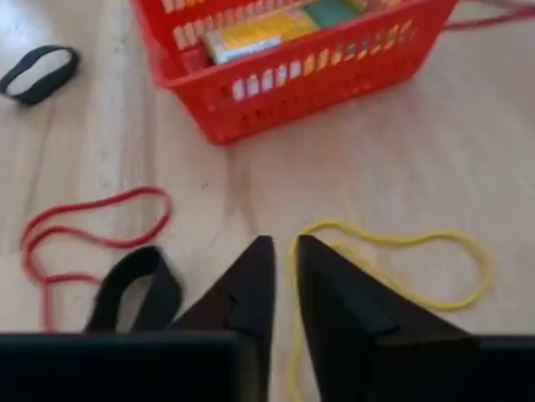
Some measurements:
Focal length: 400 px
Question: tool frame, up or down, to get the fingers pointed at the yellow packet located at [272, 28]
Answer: up

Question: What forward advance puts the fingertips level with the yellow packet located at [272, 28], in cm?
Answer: 16.9 centimeters

